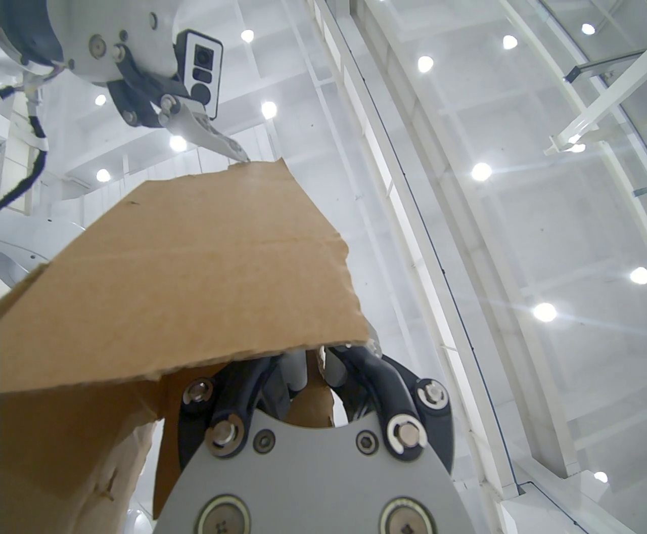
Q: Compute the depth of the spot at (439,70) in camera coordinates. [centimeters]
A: It's roughly 428.0 centimeters from the lens.
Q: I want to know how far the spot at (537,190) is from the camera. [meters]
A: Looks like 3.797 meters.
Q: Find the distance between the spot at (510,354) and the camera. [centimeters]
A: Approximately 422.5 centimeters.
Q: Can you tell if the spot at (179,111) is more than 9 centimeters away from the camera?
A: Yes.
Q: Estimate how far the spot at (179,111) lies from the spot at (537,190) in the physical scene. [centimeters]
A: Around 540.4 centimeters.
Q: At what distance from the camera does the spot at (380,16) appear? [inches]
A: Approximately 174.5 inches.
